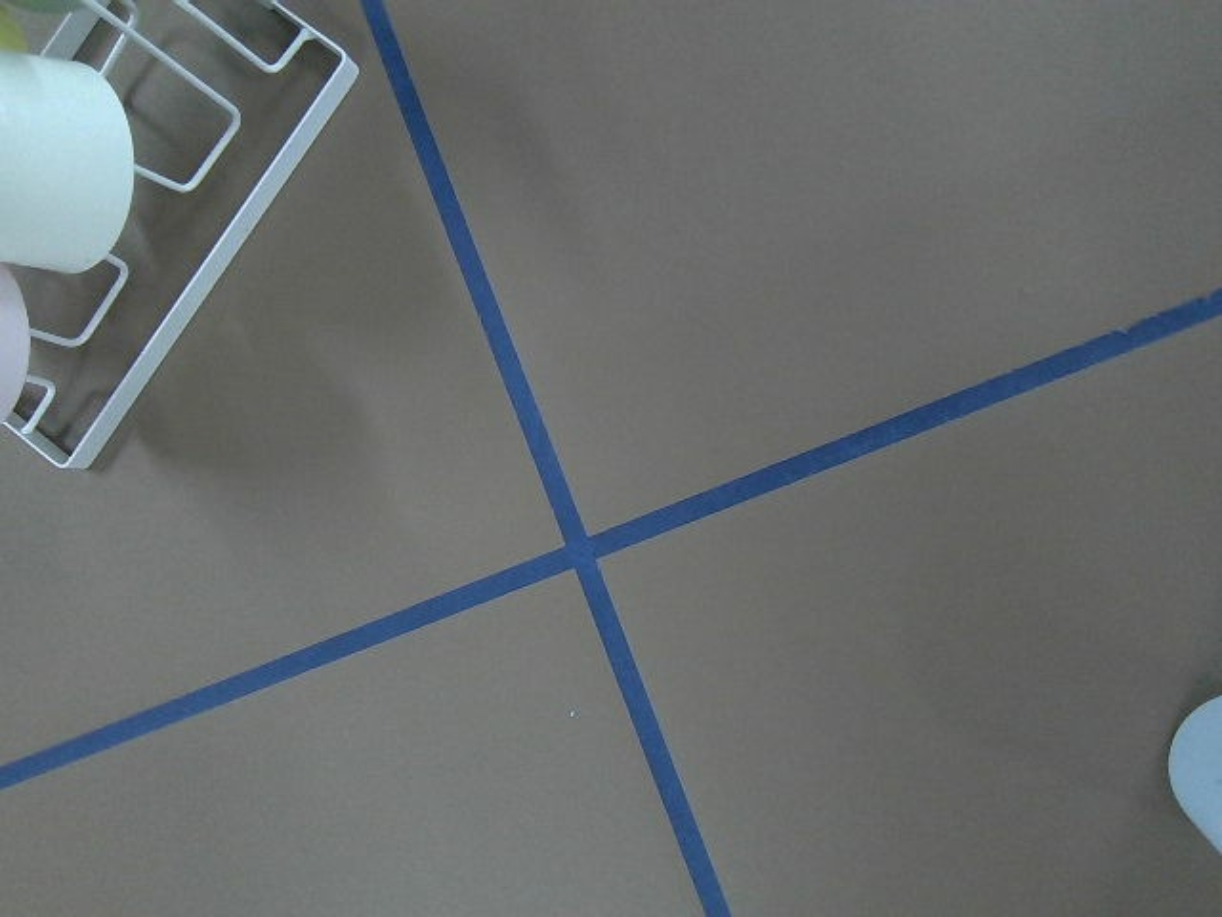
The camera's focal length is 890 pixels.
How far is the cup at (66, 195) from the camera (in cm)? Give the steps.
Actual span ~ 7.2 cm
Edge pixels: (66, 62), (66, 272)
Apparent span = 272 - 62 = 210 px
Depth = focal length * actual span / apparent span = 890 * 7.2 / 210 = 30.5 cm
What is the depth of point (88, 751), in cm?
40.7
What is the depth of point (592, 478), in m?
0.377
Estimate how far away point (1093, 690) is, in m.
0.345
